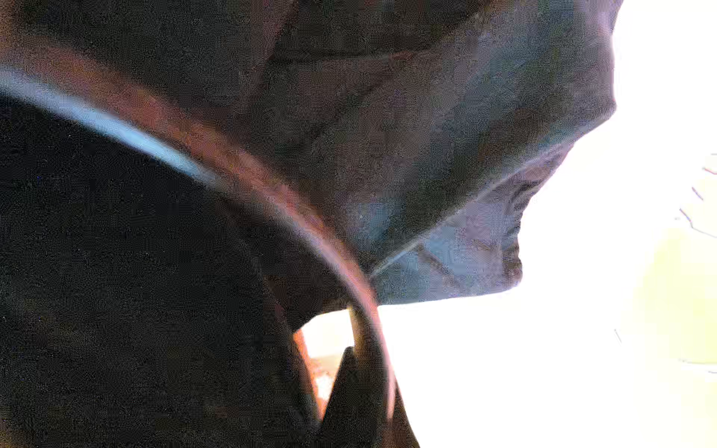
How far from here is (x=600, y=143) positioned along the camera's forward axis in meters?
0.183

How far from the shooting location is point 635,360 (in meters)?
0.408

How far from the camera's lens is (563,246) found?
0.680 ft

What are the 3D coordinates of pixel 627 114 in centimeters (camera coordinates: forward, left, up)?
(18.8, -20.1, 7.3)

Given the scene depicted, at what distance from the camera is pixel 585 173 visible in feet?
0.612

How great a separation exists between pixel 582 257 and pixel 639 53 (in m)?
0.154

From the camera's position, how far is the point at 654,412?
15.23 inches

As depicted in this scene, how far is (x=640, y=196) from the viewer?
25.9 cm

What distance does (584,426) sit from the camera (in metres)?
0.449

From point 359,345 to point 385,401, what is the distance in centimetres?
1.6

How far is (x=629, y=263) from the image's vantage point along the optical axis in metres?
0.316

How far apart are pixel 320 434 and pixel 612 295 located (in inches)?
17.11

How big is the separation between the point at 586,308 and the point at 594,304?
0.070 ft

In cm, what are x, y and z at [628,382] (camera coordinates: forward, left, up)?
(41.3, -44.3, -25.4)

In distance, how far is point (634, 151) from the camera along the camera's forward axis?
21.6 centimetres

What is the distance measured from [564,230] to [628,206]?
12.2cm

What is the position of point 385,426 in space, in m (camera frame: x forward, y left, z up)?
(0.060, -0.006, -0.046)

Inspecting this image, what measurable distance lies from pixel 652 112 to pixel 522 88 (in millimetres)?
237
